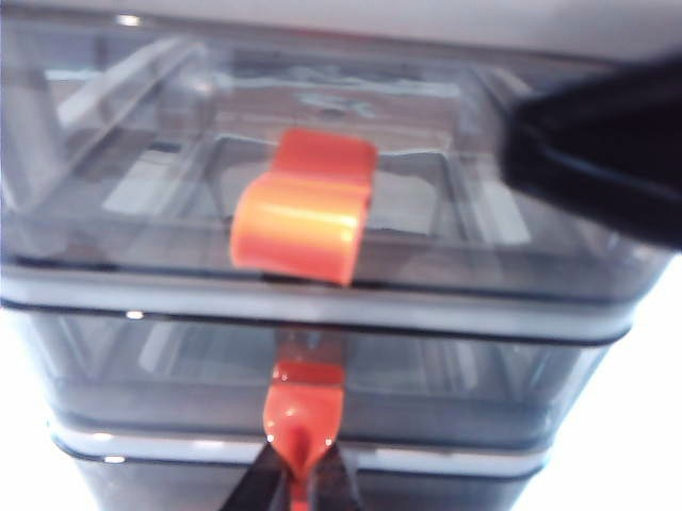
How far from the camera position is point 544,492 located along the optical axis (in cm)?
16.8

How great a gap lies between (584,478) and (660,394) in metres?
0.07

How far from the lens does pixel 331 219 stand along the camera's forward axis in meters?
0.07

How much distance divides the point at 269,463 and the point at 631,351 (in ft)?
0.68

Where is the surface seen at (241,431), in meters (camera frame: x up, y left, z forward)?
(-0.035, 0.022, 0.098)

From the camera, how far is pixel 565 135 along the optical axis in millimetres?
62

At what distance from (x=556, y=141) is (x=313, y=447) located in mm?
65

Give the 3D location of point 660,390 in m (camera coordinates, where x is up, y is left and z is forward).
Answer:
(-0.058, -0.135, 0.212)

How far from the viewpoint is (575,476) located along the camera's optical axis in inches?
6.76

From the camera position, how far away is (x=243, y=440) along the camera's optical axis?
0.325 ft

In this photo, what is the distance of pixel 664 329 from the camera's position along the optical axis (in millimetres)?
245

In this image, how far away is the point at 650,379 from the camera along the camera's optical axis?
21.6 cm

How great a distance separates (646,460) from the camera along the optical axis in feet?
0.59

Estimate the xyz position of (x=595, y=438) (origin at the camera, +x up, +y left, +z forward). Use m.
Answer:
(-0.069, -0.093, 0.185)

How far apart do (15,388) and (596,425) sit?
226 mm

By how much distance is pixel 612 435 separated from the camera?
18.7 centimetres

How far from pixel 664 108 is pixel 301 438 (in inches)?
2.95
